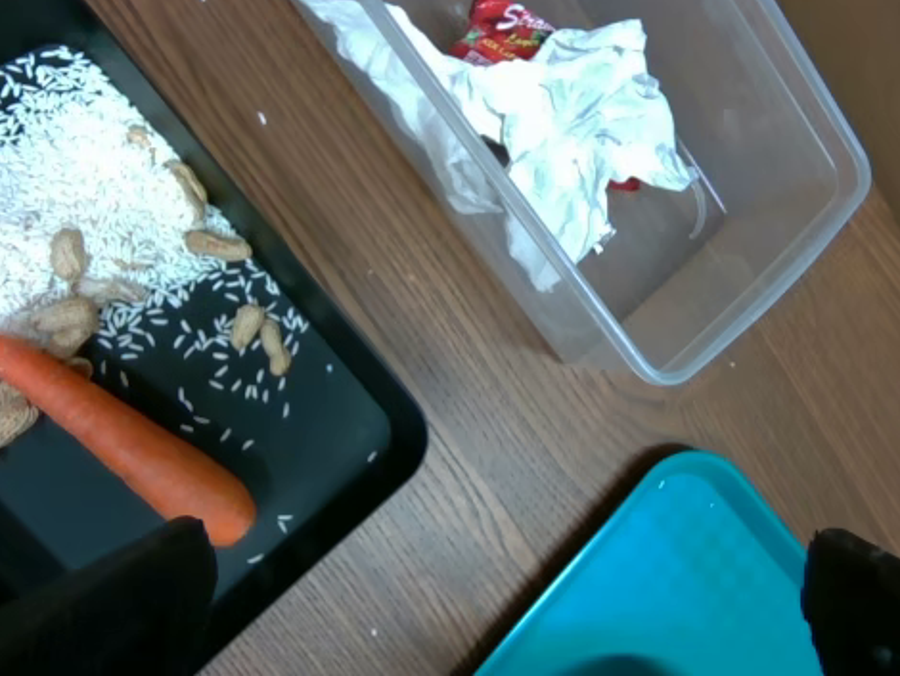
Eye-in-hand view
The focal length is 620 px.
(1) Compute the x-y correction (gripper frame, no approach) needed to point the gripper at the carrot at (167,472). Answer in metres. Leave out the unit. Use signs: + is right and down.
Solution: -0.146, 0.096
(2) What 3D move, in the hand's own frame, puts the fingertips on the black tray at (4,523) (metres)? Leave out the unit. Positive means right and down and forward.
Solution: -0.217, 0.116, 0.129
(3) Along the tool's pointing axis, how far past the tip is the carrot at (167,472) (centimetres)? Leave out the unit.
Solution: 13.9
